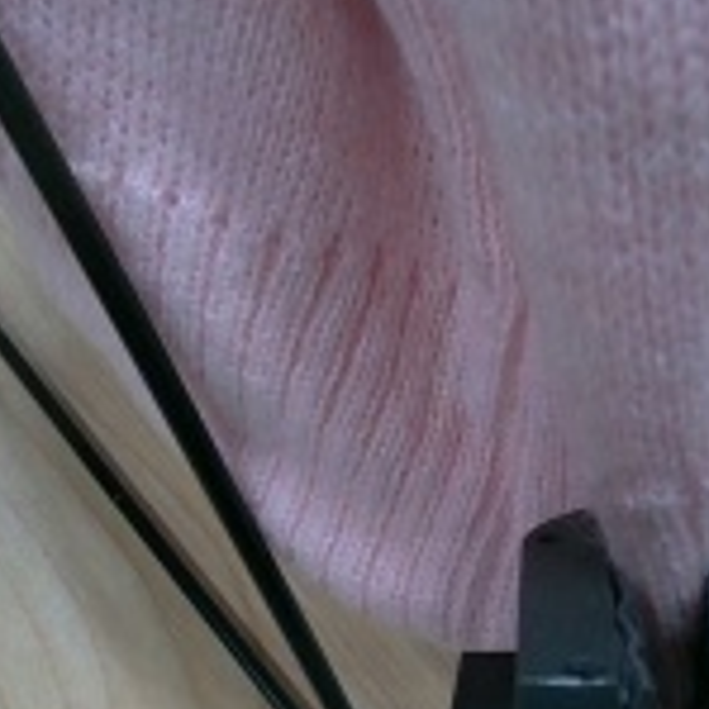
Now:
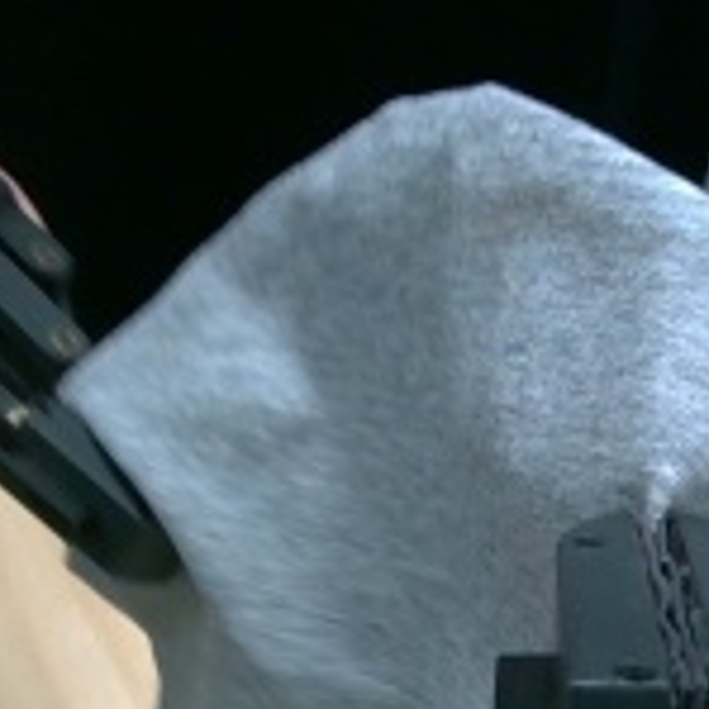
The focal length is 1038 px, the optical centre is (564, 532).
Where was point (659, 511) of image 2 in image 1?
moved
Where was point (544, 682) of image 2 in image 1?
on the gripper
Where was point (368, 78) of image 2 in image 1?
out of view
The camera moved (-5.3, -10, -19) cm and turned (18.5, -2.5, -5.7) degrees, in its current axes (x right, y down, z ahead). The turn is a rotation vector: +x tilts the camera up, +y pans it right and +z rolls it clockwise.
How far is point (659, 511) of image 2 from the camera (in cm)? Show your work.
Same point in image 1: it moved, so can't triangulate
Estimated depth ≈ 13.1 cm
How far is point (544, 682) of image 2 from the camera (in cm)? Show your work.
Same point in image 1: it moves with the camera, so can't triangulate
Estimated depth ≈ 8.9 cm
